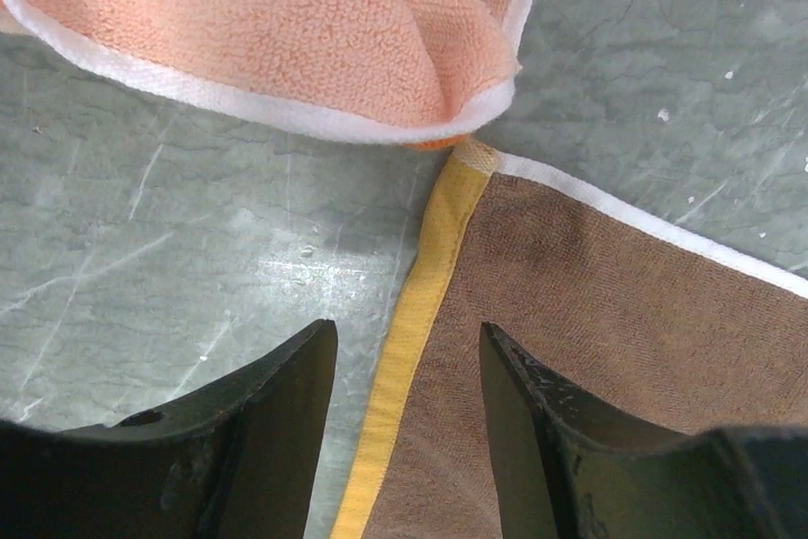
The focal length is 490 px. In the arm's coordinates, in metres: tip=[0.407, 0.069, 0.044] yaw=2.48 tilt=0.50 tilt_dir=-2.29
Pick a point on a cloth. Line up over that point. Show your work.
Cloth: pixel (383, 72)
Where the gripper would land: (408, 282)
Gap right in the picture ≈ -0.004 m
Gap up in the picture ≈ 0.073 m
Picture right, in the arm's axes = (cos(yaw), sin(yaw)) = (cos(2.48), sin(2.48)) = (-0.789, 0.614)
Picture up, in the arm's axes = (-sin(yaw), cos(yaw)) = (-0.614, -0.789)
Move = gap right · picture right + gap up · picture up = -0.004 · (-0.789, 0.614) + 0.073 · (-0.614, -0.789) = (-0.042, -0.060) m
New position = tip + move = (0.407, 0.069) + (-0.042, -0.060) = (0.365, 0.009) m
Length of the move = √((-0.042)² + (-0.060)²) = 0.073 m
Lined up already (within 0.02 m)? 0.073 ≥ 0.02, so no
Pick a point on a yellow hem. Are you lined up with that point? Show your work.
Yellow hem: pixel (458, 188)
Where the gripper would land: (408, 282)
Gap right in the picture ≈ 0.017 m
Gap up in the picture ≈ 0.036 m
Picture right, in the arm's axes = (cos(yaw), sin(yaw)) = (cos(2.48), sin(2.48)) = (-0.789, 0.614)
Picture up, in the arm's axes = (-sin(yaw), cos(yaw)) = (-0.614, -0.789)
Move = gap right · picture right + gap up · picture up = 0.017 · (-0.789, 0.614) + 0.036 · (-0.614, -0.789) = (-0.036, -0.018) m
New position = tip + move = (0.407, 0.069) + (-0.036, -0.018) = (0.371, 0.051) m
Length of the move = √((-0.036)² + (-0.018)²) = 0.040 m
Lined up (within 0.02 m)? 0.040 ≥ 0.02, so no
